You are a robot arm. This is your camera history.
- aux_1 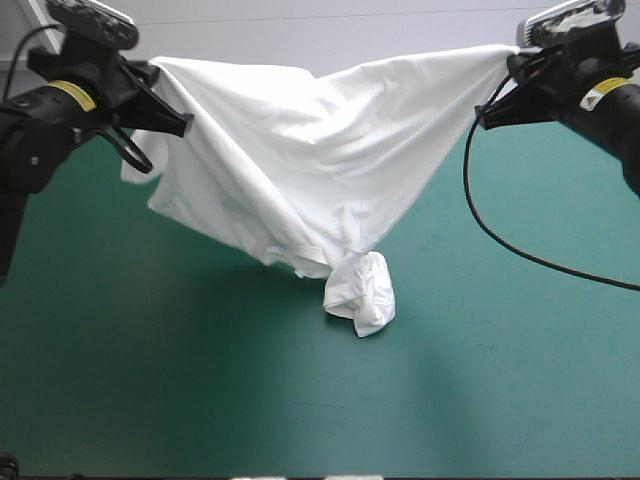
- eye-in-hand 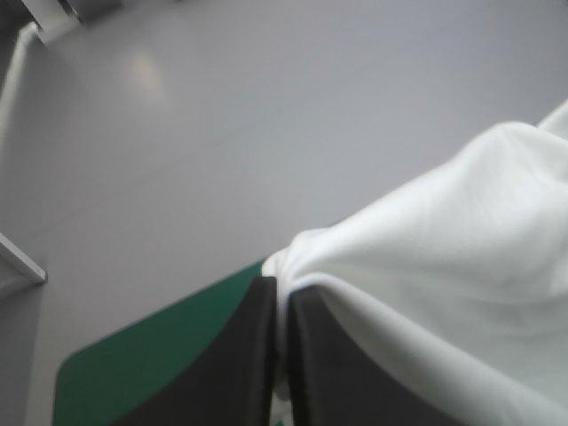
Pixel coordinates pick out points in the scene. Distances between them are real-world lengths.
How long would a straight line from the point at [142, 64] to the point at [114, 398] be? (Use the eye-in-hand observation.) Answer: 3.28 m
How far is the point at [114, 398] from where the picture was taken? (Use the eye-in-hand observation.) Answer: 0.63 m
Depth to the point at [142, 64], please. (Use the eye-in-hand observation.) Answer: 3.51 m
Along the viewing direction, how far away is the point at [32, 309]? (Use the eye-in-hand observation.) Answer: 2.03 m
